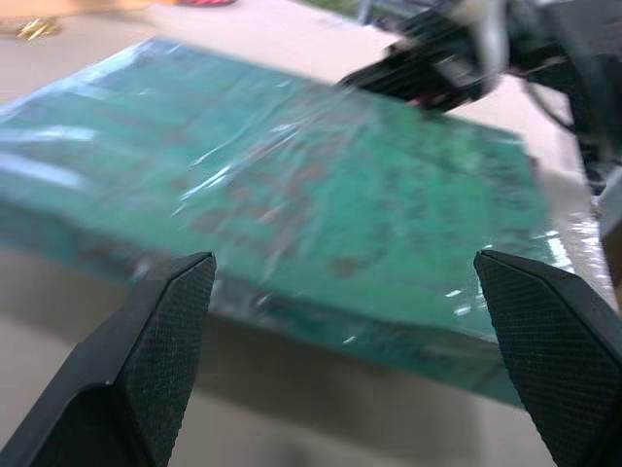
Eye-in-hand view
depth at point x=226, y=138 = 17 cm
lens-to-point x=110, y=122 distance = 16 cm
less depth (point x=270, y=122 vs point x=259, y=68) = point x=270, y=122
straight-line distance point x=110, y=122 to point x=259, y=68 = 11 cm
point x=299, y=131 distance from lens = 19 cm
